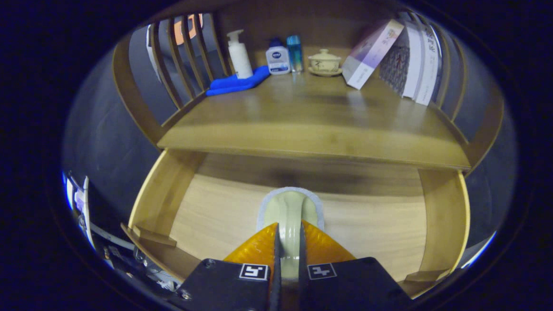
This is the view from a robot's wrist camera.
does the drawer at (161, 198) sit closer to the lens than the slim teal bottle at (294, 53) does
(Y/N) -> Y.
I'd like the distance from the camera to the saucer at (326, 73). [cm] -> It's roughly 29.7cm from the lens.
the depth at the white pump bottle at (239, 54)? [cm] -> I'd estimate 29.9cm.
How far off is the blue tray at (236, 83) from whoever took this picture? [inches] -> 12.3in or so.
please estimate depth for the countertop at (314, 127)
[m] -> About 0.178m from the camera.
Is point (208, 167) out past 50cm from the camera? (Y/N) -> N.
